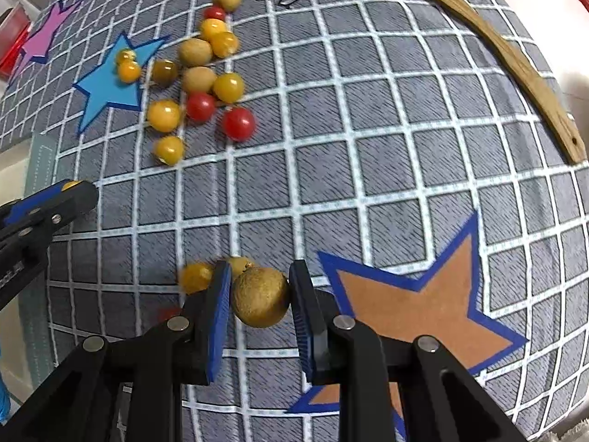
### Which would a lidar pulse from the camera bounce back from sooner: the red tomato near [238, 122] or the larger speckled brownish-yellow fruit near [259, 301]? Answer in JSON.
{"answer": "the larger speckled brownish-yellow fruit"}

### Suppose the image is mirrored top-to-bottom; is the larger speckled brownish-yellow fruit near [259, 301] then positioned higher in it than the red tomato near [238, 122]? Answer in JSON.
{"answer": "yes"}

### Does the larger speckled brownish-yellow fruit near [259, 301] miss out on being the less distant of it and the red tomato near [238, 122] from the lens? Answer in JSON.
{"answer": "no"}

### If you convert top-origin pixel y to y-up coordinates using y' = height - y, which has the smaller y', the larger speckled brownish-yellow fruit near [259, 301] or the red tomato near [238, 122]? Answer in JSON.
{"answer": "the larger speckled brownish-yellow fruit"}

